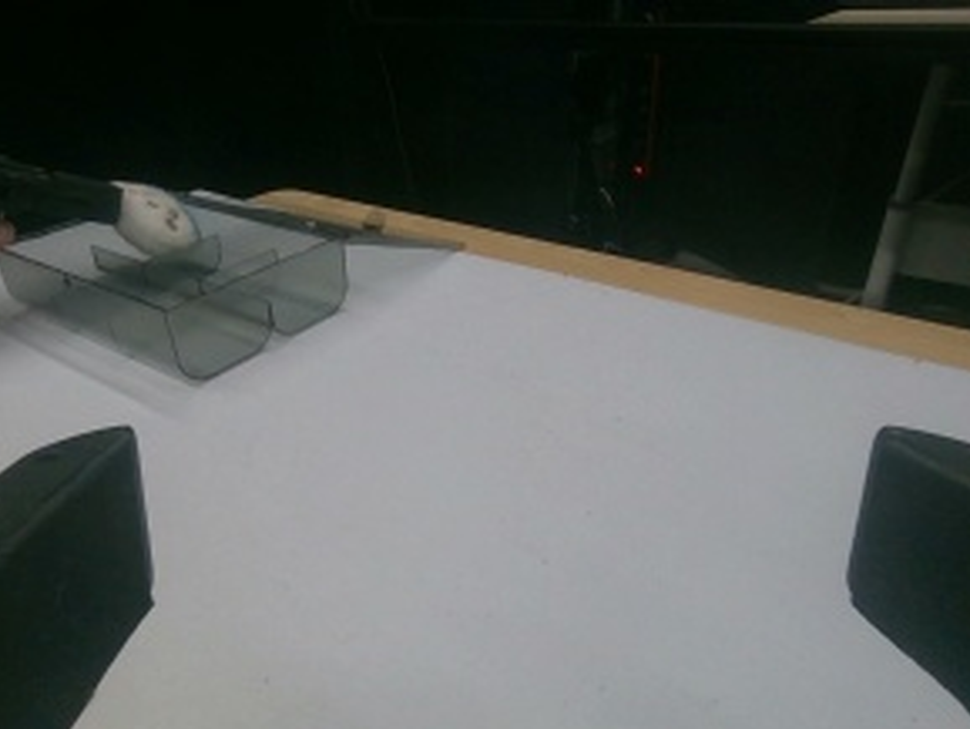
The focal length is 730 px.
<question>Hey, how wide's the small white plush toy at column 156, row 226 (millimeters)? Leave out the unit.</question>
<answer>43</answer>
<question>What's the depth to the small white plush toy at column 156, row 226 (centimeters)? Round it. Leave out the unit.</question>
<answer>46</answer>
